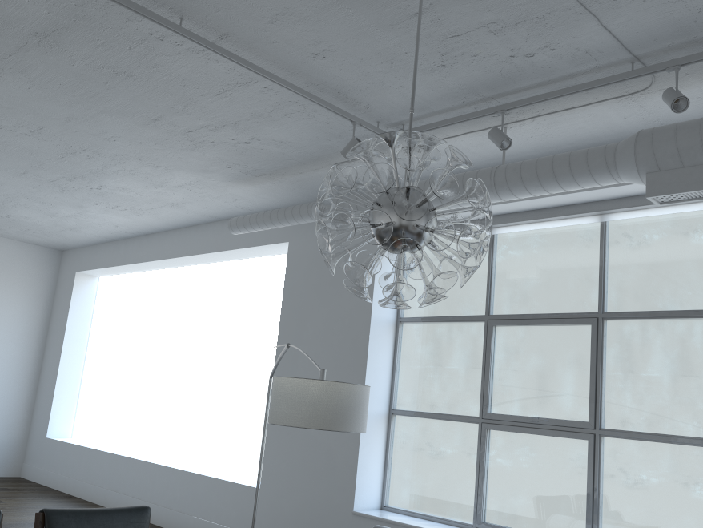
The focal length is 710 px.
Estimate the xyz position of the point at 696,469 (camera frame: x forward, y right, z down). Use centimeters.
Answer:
(1799, 867, 516)

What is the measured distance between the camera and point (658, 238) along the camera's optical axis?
1974 centimetres

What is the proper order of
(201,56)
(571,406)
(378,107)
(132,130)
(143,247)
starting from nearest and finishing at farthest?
(201,56) → (378,107) → (132,130) → (143,247) → (571,406)

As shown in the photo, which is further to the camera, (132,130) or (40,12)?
(132,130)

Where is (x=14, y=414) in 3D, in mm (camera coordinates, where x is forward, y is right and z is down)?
(9812, -4681, 2088)

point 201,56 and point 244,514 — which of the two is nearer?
point 201,56

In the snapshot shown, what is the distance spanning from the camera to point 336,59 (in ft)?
12.8

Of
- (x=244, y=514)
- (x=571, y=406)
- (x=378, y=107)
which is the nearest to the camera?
(x=378, y=107)

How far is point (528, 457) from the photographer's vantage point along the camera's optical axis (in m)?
16.4

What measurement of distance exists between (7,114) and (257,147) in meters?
1.84

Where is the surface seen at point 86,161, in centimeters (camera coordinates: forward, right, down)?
(611, -229, -89)

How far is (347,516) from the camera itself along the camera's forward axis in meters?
5.59

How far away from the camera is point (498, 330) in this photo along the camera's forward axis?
17.1 metres

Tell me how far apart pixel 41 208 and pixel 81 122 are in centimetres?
319

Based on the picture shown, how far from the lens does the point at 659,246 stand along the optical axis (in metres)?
19.8

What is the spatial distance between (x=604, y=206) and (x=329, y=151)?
1.99 meters

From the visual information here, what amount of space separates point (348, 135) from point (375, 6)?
1.66 meters

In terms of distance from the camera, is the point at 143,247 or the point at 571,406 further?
the point at 571,406

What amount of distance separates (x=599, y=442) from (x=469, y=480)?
11653 mm

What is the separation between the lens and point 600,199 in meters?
4.88

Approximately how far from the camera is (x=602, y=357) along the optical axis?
4779 mm

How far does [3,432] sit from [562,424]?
7.96 meters

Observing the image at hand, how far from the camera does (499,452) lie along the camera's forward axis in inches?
639
